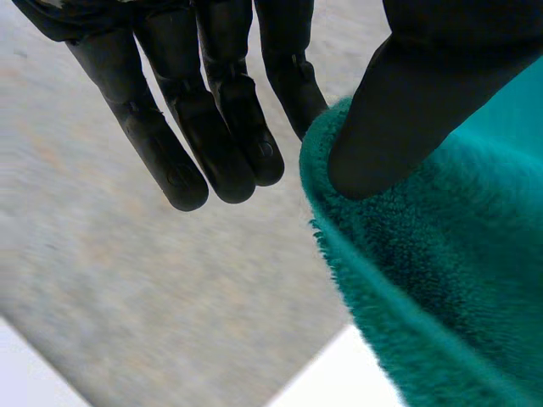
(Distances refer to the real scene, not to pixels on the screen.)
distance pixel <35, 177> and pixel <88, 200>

9.1 cm

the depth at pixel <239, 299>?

61.3 cm

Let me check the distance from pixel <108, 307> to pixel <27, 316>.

12.4 cm

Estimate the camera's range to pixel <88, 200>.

56.6 cm

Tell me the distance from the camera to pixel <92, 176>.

56.8 cm

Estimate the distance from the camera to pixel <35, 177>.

55.0 cm

